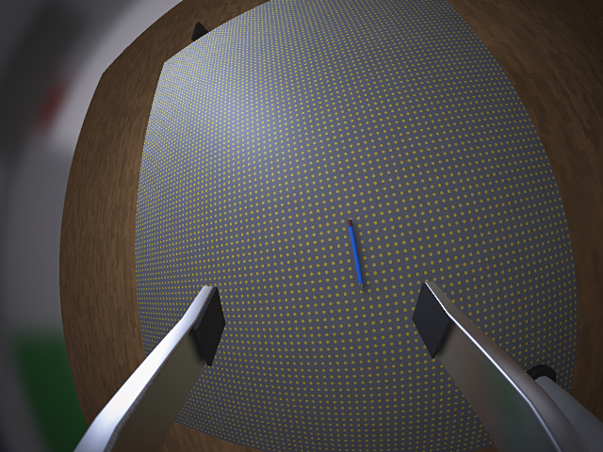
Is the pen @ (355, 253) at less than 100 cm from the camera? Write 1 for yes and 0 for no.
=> 1
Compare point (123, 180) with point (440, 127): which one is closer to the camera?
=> Point (440, 127).
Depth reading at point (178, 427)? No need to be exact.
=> 128 cm.
